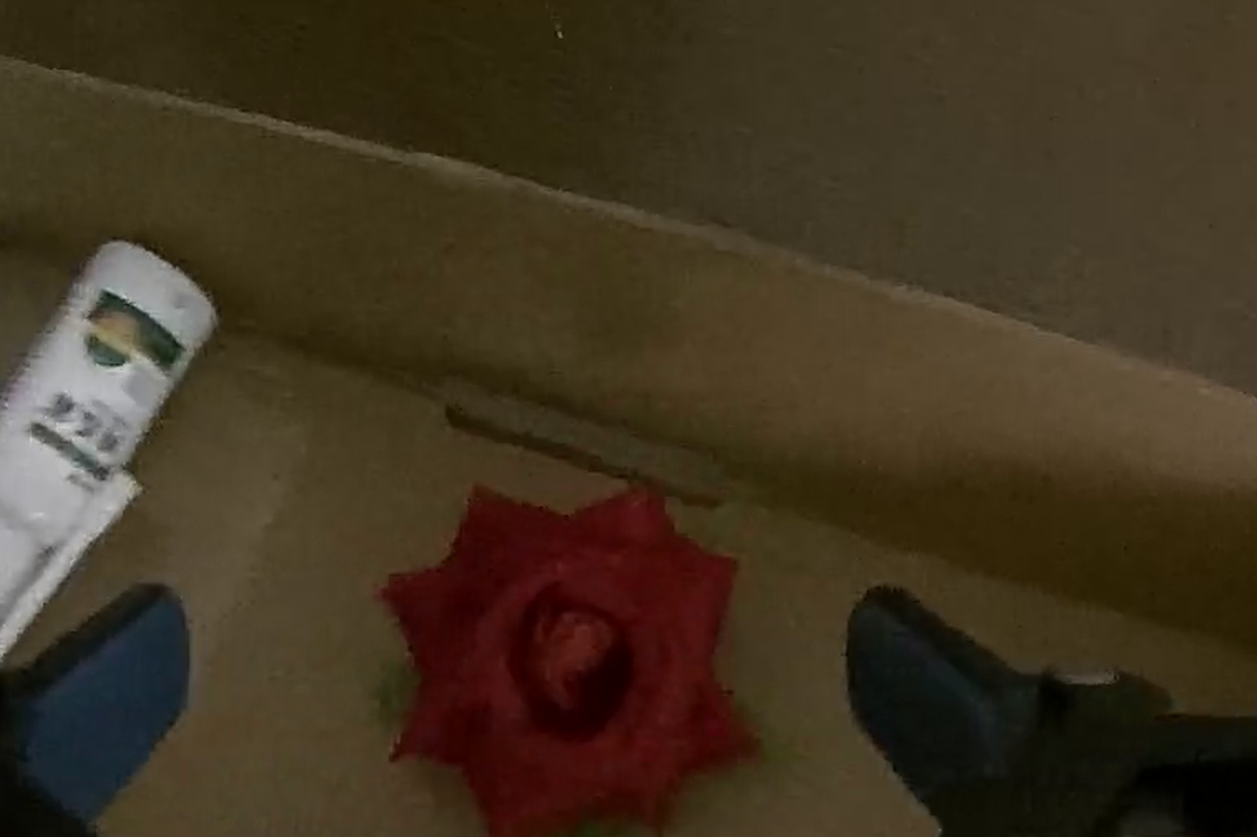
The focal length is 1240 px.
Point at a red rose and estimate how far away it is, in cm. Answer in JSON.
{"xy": [563, 640], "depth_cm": 18.9}
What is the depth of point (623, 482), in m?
0.24
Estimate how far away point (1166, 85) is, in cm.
28.3
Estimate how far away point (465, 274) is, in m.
0.22
